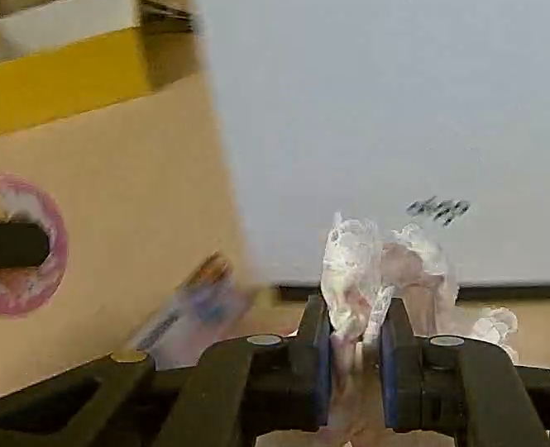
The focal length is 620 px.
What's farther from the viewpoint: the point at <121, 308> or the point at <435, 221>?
My answer is the point at <121, 308>.
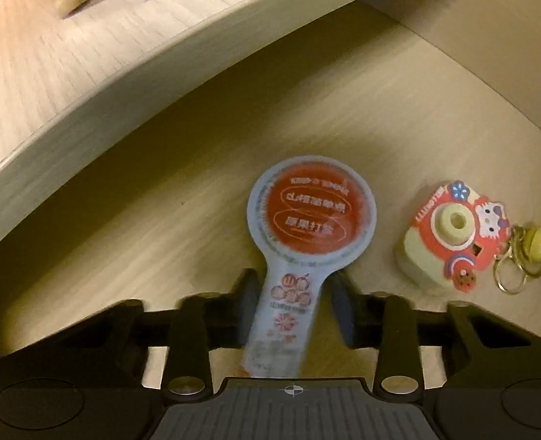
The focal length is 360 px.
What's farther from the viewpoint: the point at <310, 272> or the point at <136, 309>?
My answer is the point at <310, 272>.
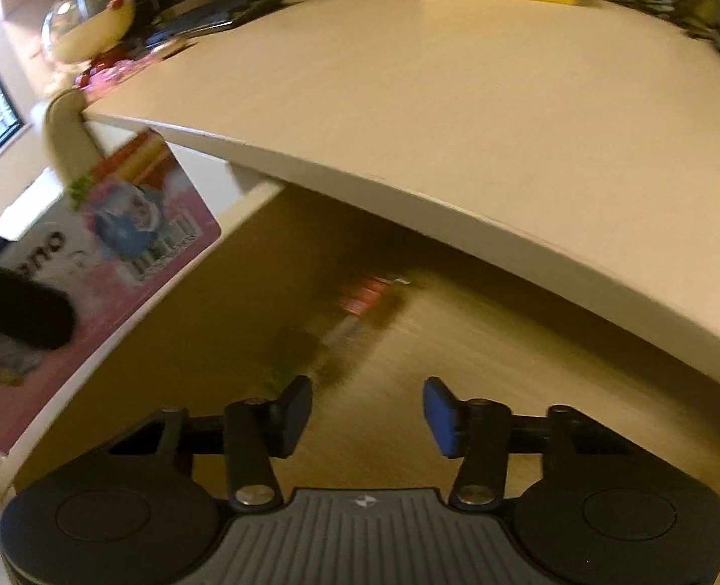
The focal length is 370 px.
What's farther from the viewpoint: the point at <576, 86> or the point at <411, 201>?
My answer is the point at <576, 86>.
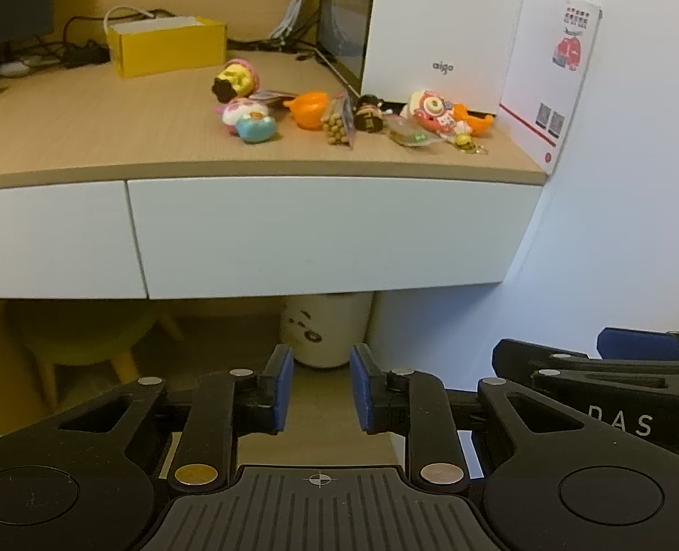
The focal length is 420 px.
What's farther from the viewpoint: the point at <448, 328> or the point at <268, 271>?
My answer is the point at <448, 328>.
